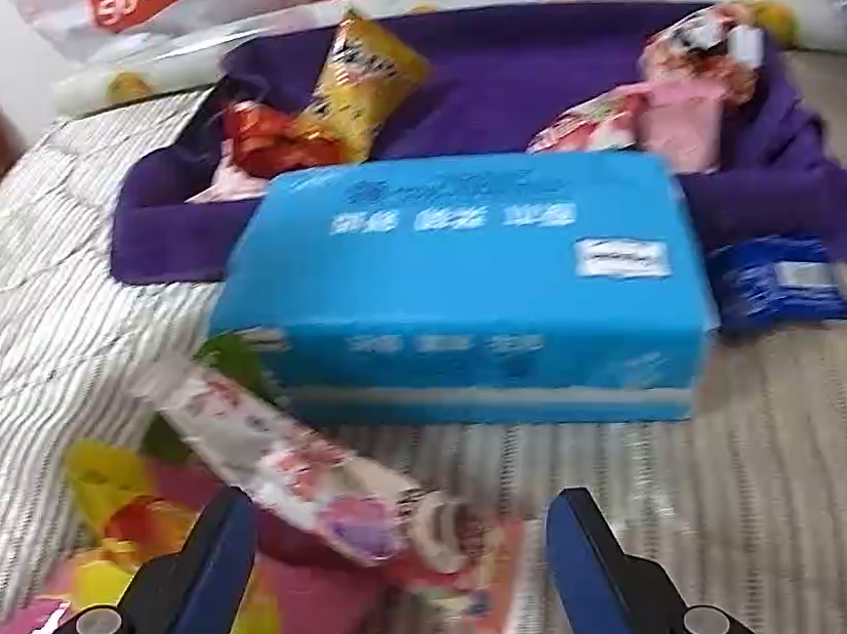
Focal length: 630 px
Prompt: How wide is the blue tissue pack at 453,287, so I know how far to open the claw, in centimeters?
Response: Just about 9.2 centimeters.

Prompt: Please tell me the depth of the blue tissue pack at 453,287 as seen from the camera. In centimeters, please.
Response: Estimated at 18.2 centimeters.

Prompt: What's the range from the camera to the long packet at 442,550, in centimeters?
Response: Estimated at 15.6 centimeters.

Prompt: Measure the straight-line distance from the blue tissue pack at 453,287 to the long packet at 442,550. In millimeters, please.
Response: Close to 74 millimeters.

